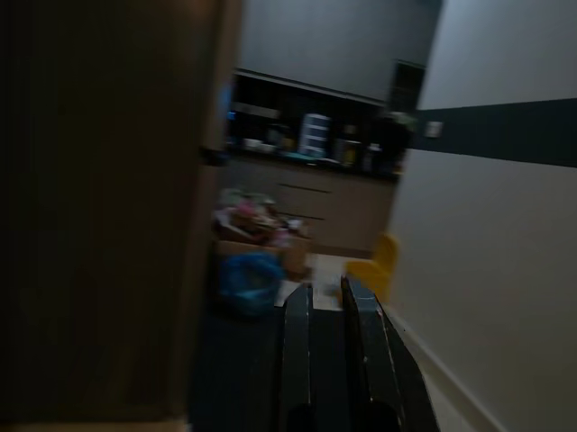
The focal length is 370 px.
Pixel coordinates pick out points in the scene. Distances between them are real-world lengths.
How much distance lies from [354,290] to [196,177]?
73.9 cm

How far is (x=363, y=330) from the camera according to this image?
0.268 feet

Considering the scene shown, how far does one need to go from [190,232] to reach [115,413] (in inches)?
18.98

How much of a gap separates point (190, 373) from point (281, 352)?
2.998 feet

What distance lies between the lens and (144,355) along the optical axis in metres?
0.844

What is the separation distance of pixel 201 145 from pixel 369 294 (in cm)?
76.9

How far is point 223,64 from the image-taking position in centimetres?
81.4

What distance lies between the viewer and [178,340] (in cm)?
85.2

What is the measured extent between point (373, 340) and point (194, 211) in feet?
2.500

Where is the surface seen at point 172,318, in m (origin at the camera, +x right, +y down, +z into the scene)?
(-0.271, 0.238, 0.838)

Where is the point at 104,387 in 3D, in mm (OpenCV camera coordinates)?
(-433, 402, 843)

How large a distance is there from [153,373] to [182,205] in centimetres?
41.3

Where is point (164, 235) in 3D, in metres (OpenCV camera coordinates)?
(-0.276, 0.045, 0.800)

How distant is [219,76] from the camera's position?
81.6cm

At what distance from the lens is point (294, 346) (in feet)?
0.262

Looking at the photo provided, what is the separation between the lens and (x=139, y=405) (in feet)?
2.866

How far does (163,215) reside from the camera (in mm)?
792

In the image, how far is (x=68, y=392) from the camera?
2.717ft
